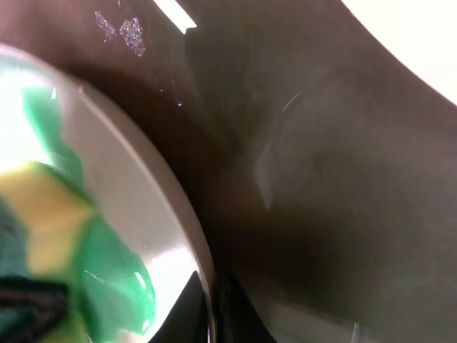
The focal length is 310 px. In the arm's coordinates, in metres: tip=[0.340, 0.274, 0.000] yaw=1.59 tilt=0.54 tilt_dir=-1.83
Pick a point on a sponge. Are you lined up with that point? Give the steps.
Sponge: at (16, 224)
Spot straight below the gripper: (226, 269)
Error right in the image ≈ -0.071 m
Error up in the image ≈ 0.009 m
Image right, in the arm's axes = (cos(yaw), sin(yaw)) = (cos(1.59), sin(1.59)) = (-0.019, 1.000)
Image up, in the arm's axes = (-sin(yaw), cos(yaw)) = (-1.000, -0.019)
Move = error right × image right + error up × image up = -0.071 × (-0.019, 1.000) + 0.009 × (-1.000, -0.019) = (-0.008, -0.071) m
Target = tip + move = (0.340, 0.274) + (-0.008, -0.071) = (0.332, 0.203) m
Length of the move = √((-0.008)² + (-0.071)²) = 0.071 m
Lined up (within 0.02 m)? 0.071 ≥ 0.02, so no
